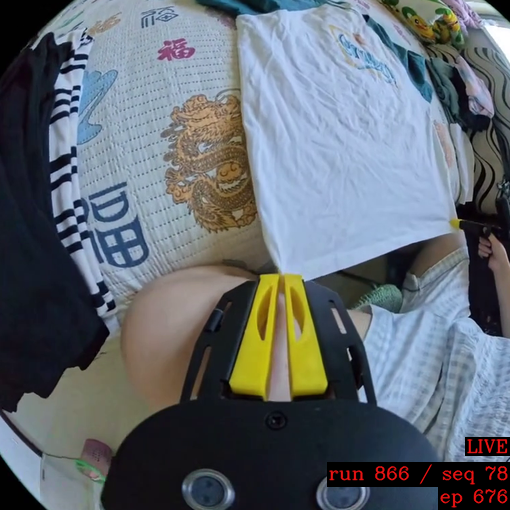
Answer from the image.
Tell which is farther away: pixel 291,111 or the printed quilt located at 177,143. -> Pixel 291,111.
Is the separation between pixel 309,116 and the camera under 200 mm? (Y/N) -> N.
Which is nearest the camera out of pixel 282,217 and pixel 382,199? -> Pixel 282,217.
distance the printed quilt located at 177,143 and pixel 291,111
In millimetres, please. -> Approx. 180 mm.
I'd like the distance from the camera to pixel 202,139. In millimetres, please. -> Approx. 229 mm.
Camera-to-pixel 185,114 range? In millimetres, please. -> Approx. 214 mm.
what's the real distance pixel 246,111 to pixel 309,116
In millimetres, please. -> Approx. 108 mm.
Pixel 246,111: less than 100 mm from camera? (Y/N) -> N.
